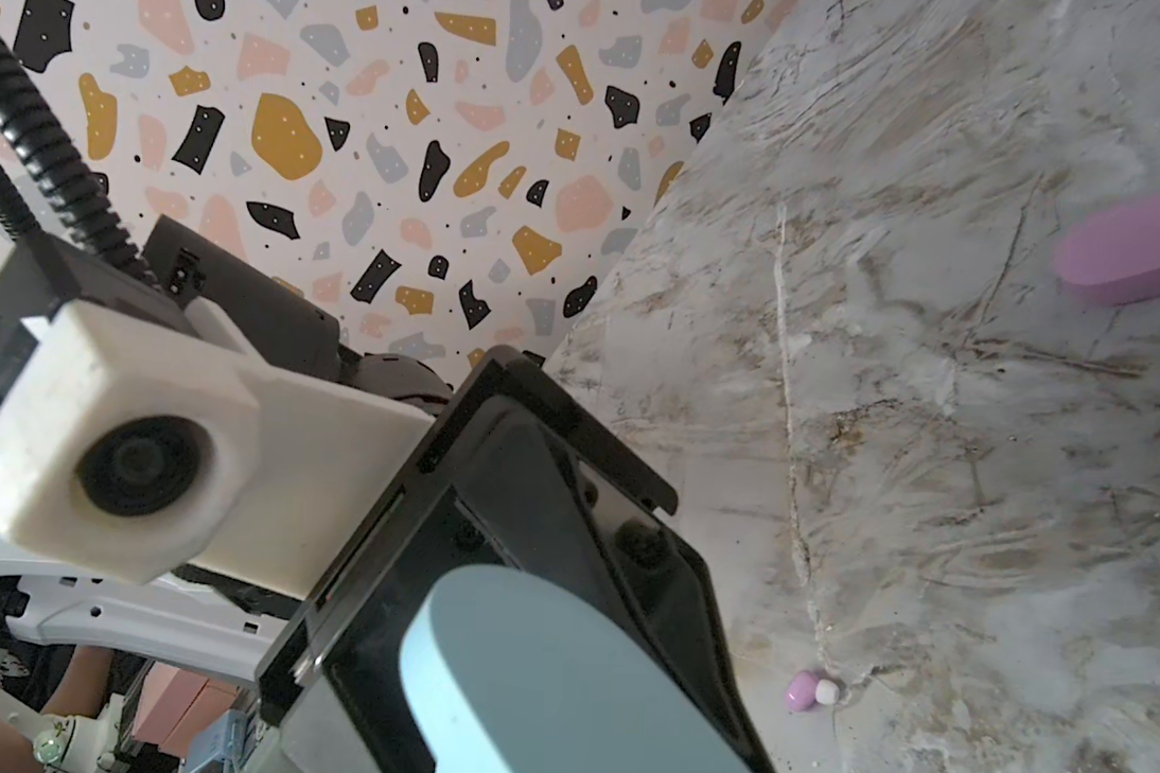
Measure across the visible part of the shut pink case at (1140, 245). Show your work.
Actual size: about 4.5 cm
Edges: (1128, 201), (1154, 297)
Apparent size = sqrt((1154 - 1128)^2 + (297 - 201)^2) = 99 px
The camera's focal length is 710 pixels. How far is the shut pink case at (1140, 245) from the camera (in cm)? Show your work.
Distance from the camera = focal length * actual size / apparent size = 710 * 4.5 / 99 = 32.3 cm
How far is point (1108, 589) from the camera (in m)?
0.305
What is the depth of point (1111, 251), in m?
0.334
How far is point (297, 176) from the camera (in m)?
0.644
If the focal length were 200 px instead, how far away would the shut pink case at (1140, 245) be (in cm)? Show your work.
Distance from the camera = focal length * actual size / apparent size = 200 * 4.5 / 99 = 9.1 cm
